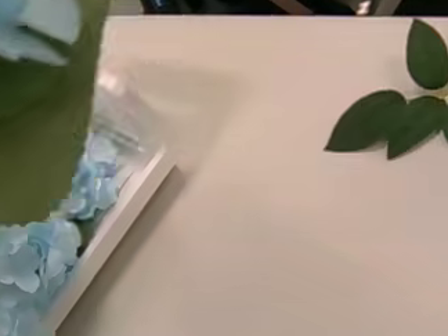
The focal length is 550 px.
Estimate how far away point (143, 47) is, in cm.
79.0
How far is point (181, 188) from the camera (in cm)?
58.6
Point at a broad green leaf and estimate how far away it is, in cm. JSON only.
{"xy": [429, 60], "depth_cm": 42.3}
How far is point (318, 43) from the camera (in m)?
0.549
